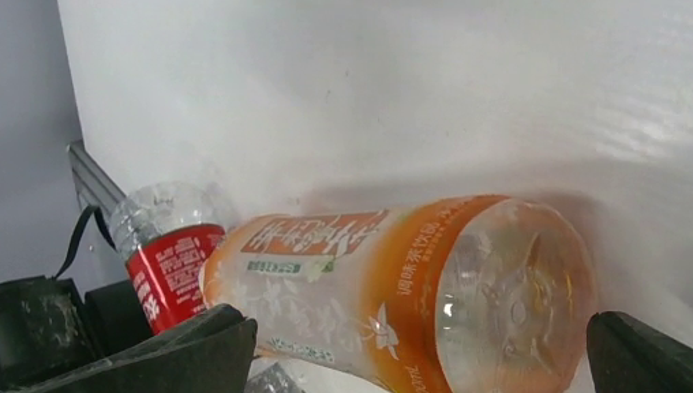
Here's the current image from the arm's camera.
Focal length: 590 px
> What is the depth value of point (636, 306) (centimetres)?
It's 15.9 cm away.
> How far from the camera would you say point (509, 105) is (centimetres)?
Its depth is about 18.4 cm.
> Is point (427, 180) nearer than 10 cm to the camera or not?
no
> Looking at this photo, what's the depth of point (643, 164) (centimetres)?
14.9 cm from the camera.
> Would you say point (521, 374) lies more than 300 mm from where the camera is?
no
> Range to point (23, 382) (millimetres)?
About 420 mm from the camera.
